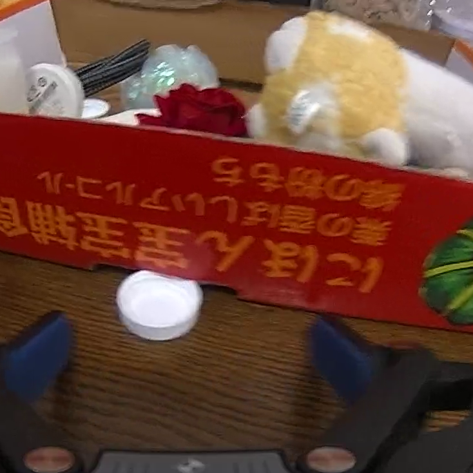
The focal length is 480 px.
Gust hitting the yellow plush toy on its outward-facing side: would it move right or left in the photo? Left
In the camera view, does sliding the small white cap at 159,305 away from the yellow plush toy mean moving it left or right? Left
